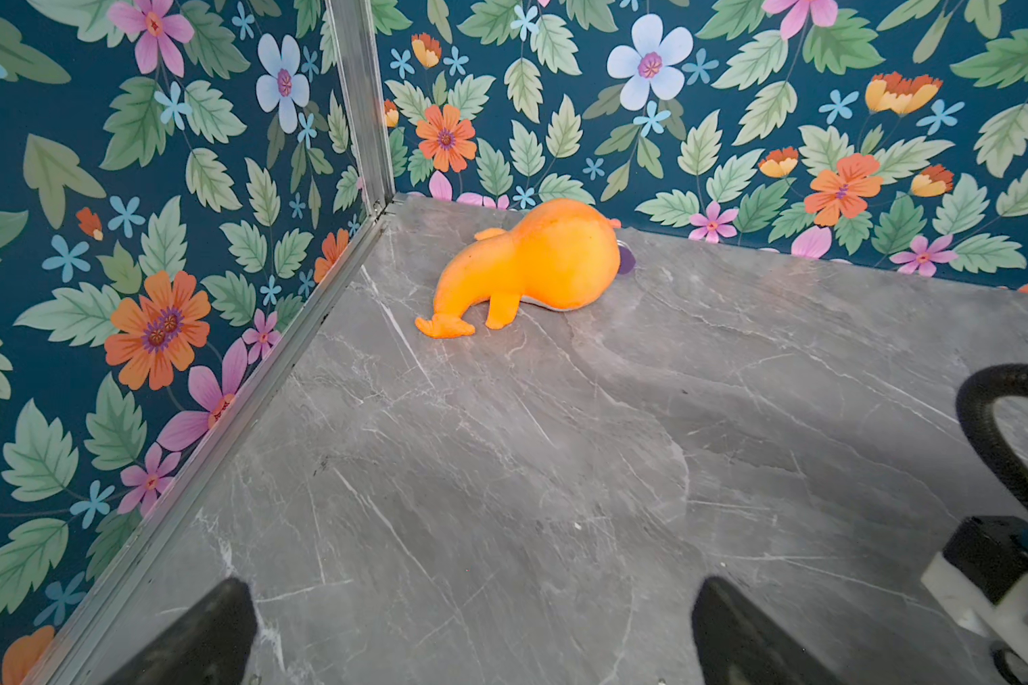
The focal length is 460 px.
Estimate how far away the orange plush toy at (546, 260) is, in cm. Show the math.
Real size ≈ 19.6 cm
Opposite edges: (433, 305), (614, 235)
Apparent size = √((614 - 433)² + (305 - 235)²) = 194 px
Depth = focal length · real size / apparent size = 460 · 19.6 / 194 = 46.5 cm
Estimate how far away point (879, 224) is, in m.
0.533
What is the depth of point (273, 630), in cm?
30.8
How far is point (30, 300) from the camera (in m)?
0.299
